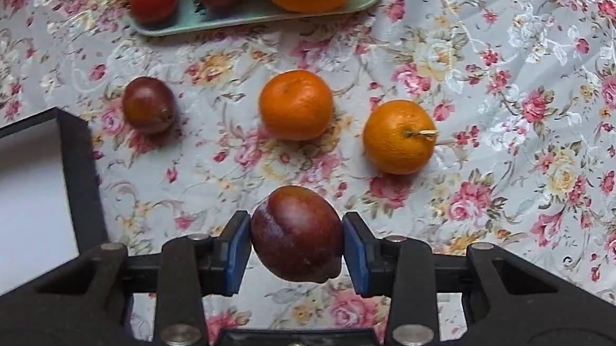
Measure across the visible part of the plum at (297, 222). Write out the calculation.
Real size: about 3.2 cm
Endpoints: (295, 281), (299, 186)
Apparent size = sqrt((299 - 295)^2 + (281 - 186)^2) = 95 px
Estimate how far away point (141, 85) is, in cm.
22.6
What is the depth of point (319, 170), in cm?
23.5
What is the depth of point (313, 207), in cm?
12.5
